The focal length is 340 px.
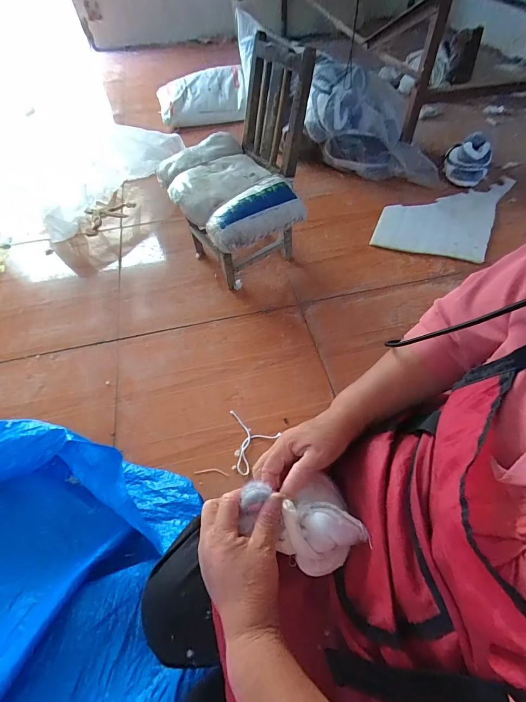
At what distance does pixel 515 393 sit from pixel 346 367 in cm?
73.1

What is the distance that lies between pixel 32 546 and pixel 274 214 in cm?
97.2

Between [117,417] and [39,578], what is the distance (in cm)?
36.4

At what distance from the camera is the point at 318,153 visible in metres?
1.45

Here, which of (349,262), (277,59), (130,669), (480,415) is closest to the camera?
(480,415)

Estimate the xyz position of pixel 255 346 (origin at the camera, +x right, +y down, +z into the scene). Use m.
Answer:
(-0.024, -0.012, 1.022)

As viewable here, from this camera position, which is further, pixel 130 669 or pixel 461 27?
pixel 461 27

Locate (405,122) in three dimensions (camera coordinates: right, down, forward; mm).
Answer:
(586, -942, 1383)

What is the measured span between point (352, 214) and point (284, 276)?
1.457 feet

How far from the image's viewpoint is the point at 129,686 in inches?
23.44

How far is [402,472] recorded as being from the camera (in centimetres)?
34.9

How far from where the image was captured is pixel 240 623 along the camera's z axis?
0.29 meters

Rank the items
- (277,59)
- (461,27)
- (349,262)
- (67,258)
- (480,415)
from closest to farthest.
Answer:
1. (480,415)
2. (277,59)
3. (349,262)
4. (67,258)
5. (461,27)

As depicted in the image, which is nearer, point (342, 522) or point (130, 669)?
point (342, 522)

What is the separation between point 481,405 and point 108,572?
2.478ft

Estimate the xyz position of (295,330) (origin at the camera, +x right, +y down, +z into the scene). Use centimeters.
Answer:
(10.2, -6.6, 105.6)

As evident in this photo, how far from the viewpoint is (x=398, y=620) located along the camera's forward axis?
0.961 feet

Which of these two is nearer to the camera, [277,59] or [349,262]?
[277,59]

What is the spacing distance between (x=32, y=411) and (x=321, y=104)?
151.2 centimetres

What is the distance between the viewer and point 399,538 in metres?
0.32

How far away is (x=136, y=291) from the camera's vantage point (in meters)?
1.15

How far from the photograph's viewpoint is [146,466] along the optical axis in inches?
32.50

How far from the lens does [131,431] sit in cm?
88.0
